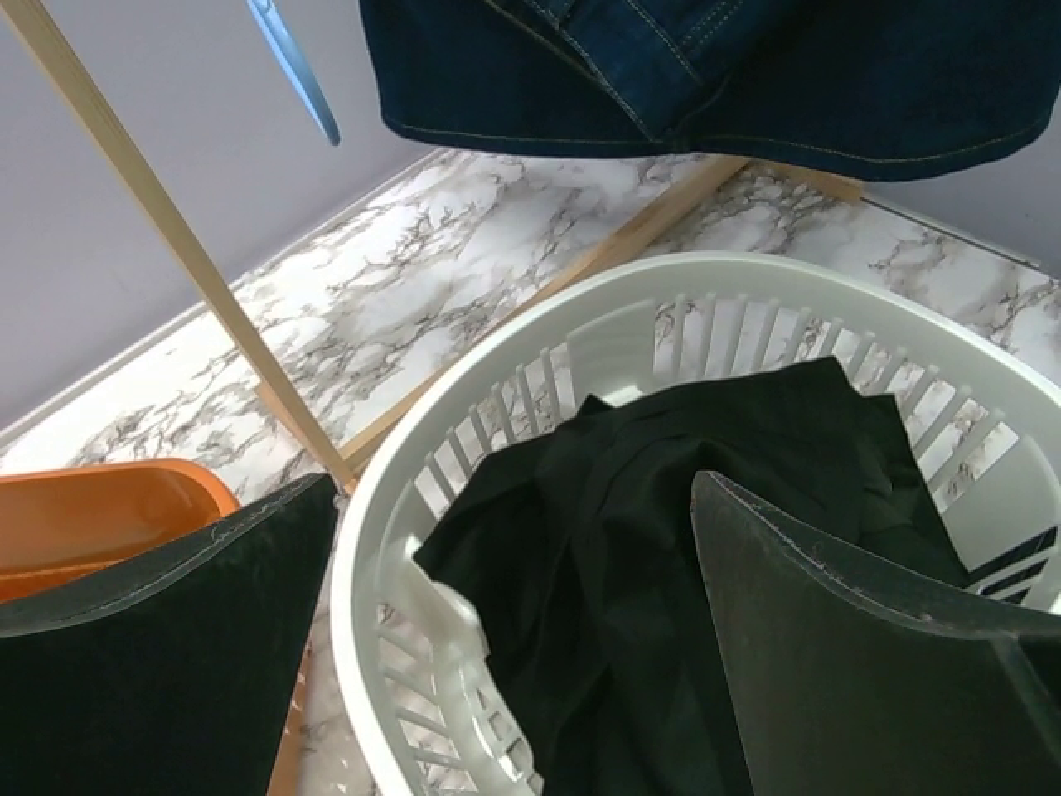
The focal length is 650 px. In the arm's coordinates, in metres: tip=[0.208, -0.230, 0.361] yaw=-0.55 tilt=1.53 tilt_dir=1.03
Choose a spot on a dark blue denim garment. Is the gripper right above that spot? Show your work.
Dark blue denim garment: pixel (871, 90)
Going straight down, the gripper lands at: (555, 705)
Gap right in the picture ≈ 0.196 m
Gap up in the picture ≈ 0.297 m
Picture right, in the arm's axes = (cos(yaw), sin(yaw)) = (cos(-0.55), sin(-0.55)) = (0.853, -0.523)
Picture up, in the arm's axes = (-sin(yaw), cos(yaw)) = (0.523, 0.853)
Move = gap right × picture right + gap up × picture up = 0.196 × (0.853, -0.523) + 0.297 × (0.523, 0.853) = (0.323, 0.151) m
Target = tip + move = (0.208, -0.230) + (0.323, 0.151) = (0.531, -0.079) m
Distance to move = √(0.323² + 0.151²) = 0.357 m
Lined up (within 0.02 m)? 0.357 ≥ 0.02, so no
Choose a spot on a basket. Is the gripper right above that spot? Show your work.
Basket: pixel (660, 322)
Going straight down, the gripper lands at: (555, 705)
Gap right in the picture ≈ 0.082 m
Gap up in the picture ≈ 0.268 m
Picture right, in the arm's axes = (cos(yaw), sin(yaw)) = (cos(-0.55), sin(-0.55)) = (0.853, -0.523)
Picture up, in the arm's axes = (-sin(yaw), cos(yaw)) = (0.523, 0.853)
Move = gap right × picture right + gap up × picture up = 0.082 × (0.853, -0.523) + 0.268 × (0.523, 0.853) = (0.210, 0.186) m
Target = tip + move = (0.208, -0.230) + (0.210, 0.186) = (0.418, -0.044) m
Distance to move = √(0.210² + 0.186²) = 0.281 m
Lined up (within 0.02 m)? 0.281 ≥ 0.02, so no
